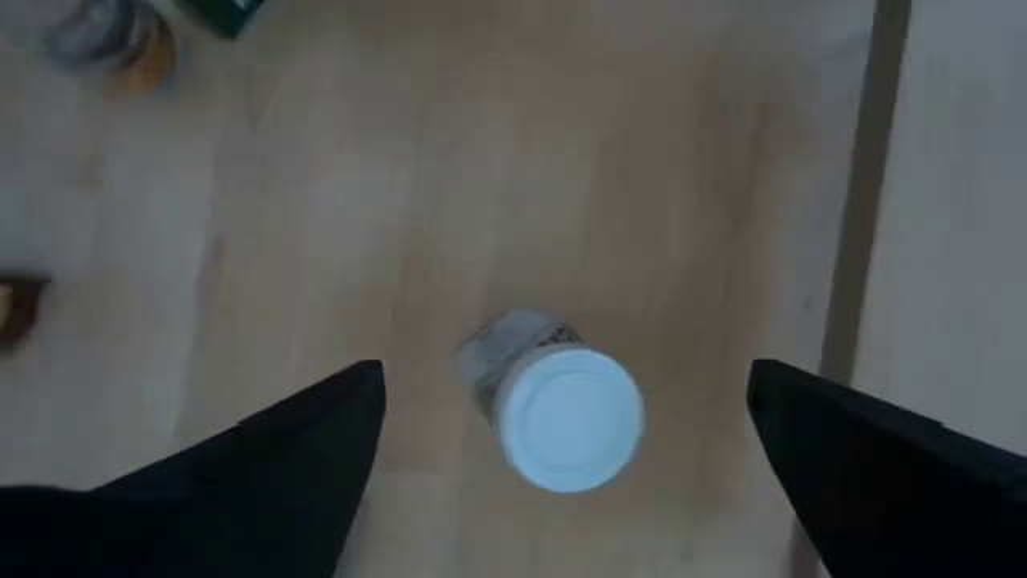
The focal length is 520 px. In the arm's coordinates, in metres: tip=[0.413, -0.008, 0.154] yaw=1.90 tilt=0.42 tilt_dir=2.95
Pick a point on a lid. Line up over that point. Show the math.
Lid: pixel (572, 415)
Going straight down, the gripper lands at: (473, 329)
Offset right in the picture ≈ 0.017 m
Offset up in the picture ≈ -0.021 m
Picture right, in the arm's axes = (cos(yaw), sin(yaw)) = (cos(1.90), sin(1.90)) = (-0.323, 0.946)
Picture up, in the arm's axes = (-sin(yaw), cos(yaw)) = (-0.946, -0.323)
Move = offset right * picture right + offset up * picture up = 0.017 * (-0.323, 0.946) + (-0.021) * (-0.946, -0.323) = (0.014, 0.023) m
Target = tip + move = (0.413, -0.008) + (0.014, 0.023) = (0.427, 0.015) m
Distance to move = sqrt(0.014^2 + 0.023^2) = 0.027 m
Lined up before moving (within 0.02 m)? 0.027 >= 0.02, so no
